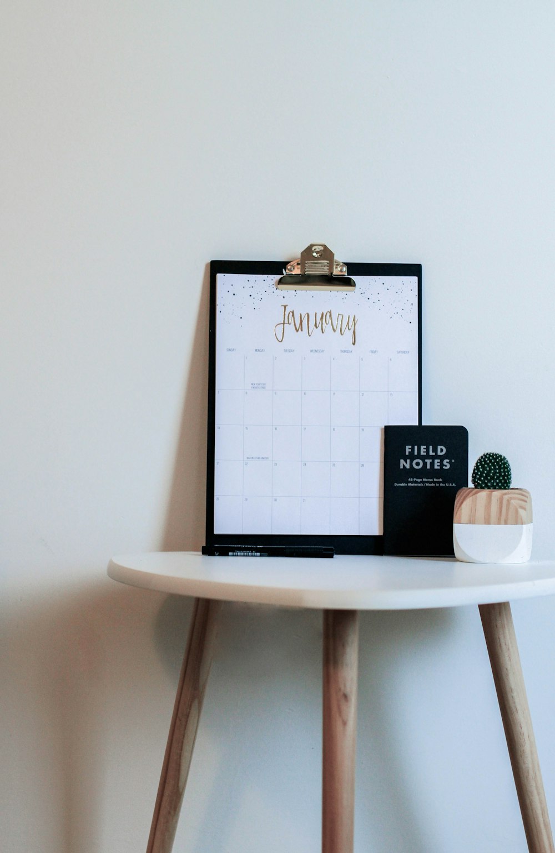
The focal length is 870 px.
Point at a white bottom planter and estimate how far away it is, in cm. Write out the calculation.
Location: (493, 543)
Endpoints: (453, 543), (531, 543)
Span in the image = 531 - 453 = 78 px
Physical span ≈ 7.6 cm
Depth = focal length · physical span / span in the image = 870 · 7.6 / 78 = 84.8 cm
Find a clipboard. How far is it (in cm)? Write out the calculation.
Location: (307, 400)
Endpoints: (279, 553), (332, 254)
Span in the image = √((332 - 279)² + (553 - 254)²) = 304 px
Physical span ≈ 33.8 cm
Depth = focal length · physical span / span in the image = 870 · 33.8 / 304 = 96.7 cm
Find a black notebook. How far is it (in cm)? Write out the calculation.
Location: (423, 488)
Endpoints: (413, 554), (432, 427)
Span in the image = √((432 - 413)² + (554 - 427)²) = 128 px
Physical span ≈ 14.0 cm
Depth = focal length · physical span / span in the image = 870 · 14.0 / 128 = 95.2 cm
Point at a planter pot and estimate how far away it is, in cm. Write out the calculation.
Location: (493, 525)
Endpoints: (453, 526), (531, 524)
Span in the image = √((531 - 453)² + (526 - 524)²) = 78 px
Physical span ≈ 7.7 cm
Depth = focal length · physical span / span in the image = 870 · 7.7 / 78 = 85.9 cm
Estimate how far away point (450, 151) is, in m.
1.000
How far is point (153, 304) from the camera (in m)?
0.991
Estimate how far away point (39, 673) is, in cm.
98.1
